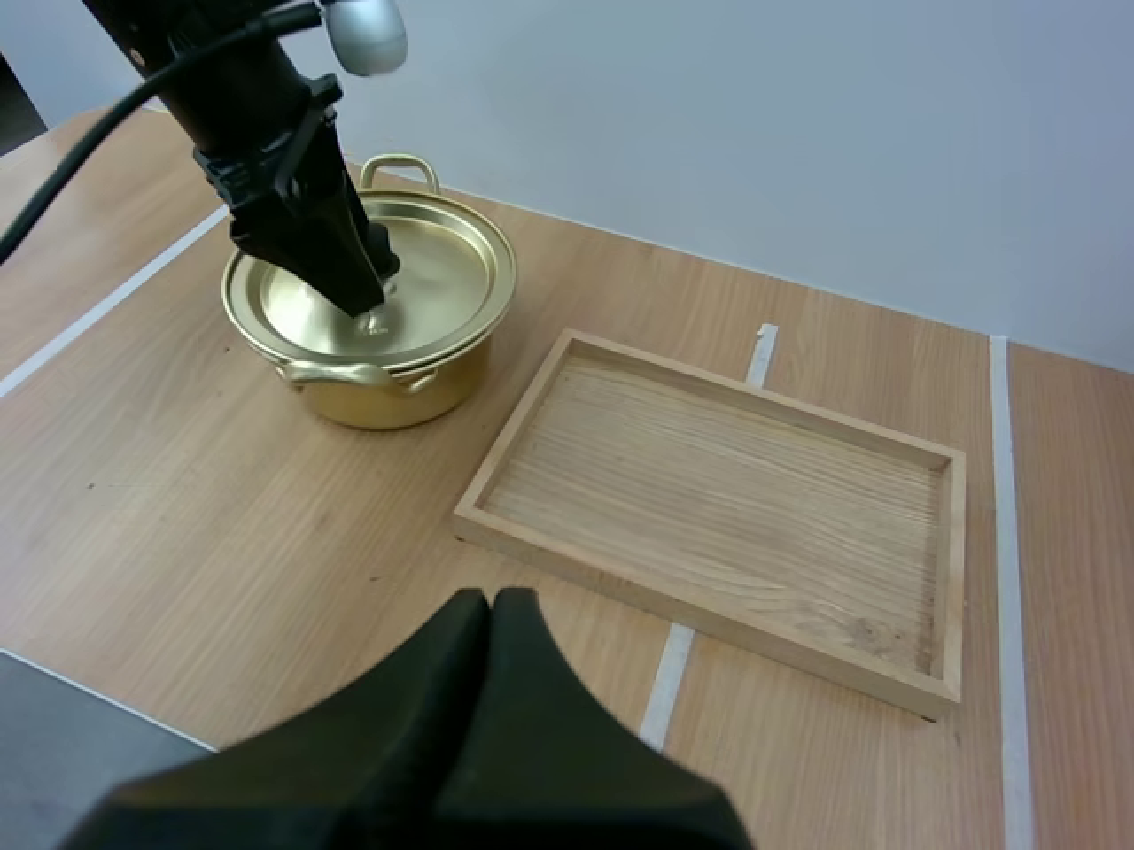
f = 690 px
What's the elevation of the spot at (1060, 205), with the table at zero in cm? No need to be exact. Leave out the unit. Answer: 11
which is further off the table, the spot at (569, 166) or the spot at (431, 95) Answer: spot at (431, 95)
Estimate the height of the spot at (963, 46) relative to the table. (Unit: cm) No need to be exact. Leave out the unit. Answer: 18
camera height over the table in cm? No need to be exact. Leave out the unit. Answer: 34
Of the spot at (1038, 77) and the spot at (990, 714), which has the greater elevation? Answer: spot at (1038, 77)
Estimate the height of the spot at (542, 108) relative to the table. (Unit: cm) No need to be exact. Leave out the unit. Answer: 9
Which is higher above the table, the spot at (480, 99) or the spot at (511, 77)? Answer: spot at (511, 77)
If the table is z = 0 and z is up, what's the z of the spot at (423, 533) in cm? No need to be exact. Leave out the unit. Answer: 0
